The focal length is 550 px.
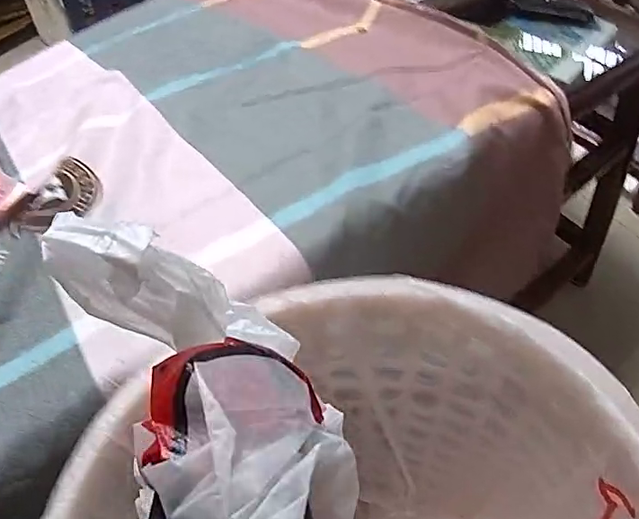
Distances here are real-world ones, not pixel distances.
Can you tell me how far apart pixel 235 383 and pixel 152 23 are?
24.44 inches

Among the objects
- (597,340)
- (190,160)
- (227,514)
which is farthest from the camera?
(597,340)

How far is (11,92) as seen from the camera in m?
0.55

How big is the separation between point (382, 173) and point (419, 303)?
0.12 metres

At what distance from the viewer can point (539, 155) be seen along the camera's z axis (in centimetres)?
41.2

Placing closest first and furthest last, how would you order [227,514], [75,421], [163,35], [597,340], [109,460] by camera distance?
[227,514] < [109,460] < [75,421] < [163,35] < [597,340]

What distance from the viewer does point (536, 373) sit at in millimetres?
251

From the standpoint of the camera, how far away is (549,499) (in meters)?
0.27

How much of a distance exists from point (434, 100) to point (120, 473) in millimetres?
342

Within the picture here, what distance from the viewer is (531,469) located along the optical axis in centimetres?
27.8

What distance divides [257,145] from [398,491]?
0.27 meters

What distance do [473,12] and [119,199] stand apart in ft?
1.36

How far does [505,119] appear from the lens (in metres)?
0.39

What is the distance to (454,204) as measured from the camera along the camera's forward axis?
369 millimetres

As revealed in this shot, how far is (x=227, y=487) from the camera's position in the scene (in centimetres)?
10.0

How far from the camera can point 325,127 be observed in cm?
39.8

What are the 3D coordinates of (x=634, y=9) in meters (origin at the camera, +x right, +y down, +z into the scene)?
(0.552, -0.453, 0.774)

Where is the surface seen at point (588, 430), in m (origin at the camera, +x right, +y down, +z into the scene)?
(0.129, 0.073, 0.229)

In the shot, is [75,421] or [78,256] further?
[75,421]

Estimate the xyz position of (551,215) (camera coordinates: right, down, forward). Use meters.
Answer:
(0.203, -0.045, 0.456)

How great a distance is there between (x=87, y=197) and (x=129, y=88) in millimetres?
159

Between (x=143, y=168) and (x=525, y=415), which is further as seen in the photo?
(x=143, y=168)

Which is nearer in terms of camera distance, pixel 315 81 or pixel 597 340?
pixel 315 81
